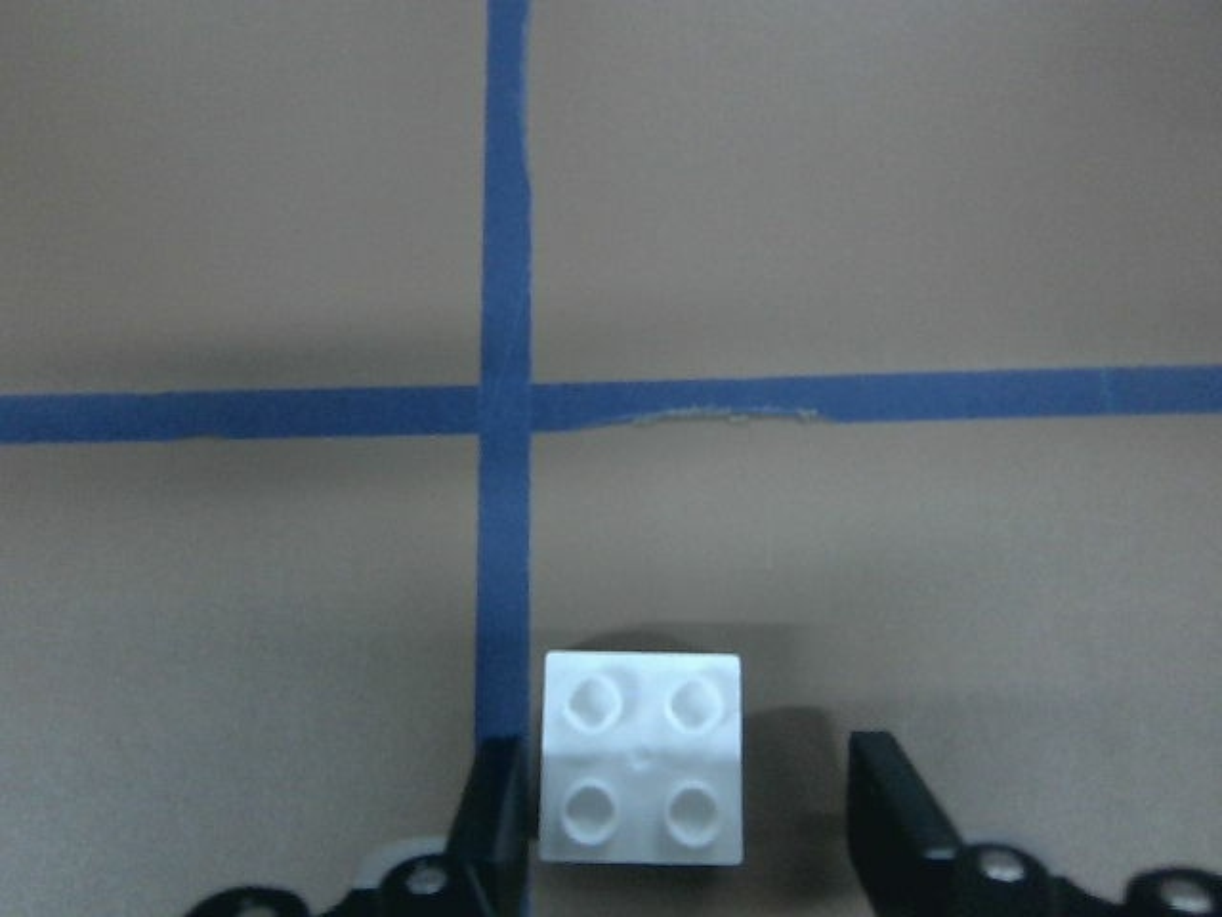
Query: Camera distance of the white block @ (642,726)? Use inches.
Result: It's 5.5 inches away.
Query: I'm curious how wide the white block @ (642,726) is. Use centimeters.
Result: Just about 3.1 centimeters.
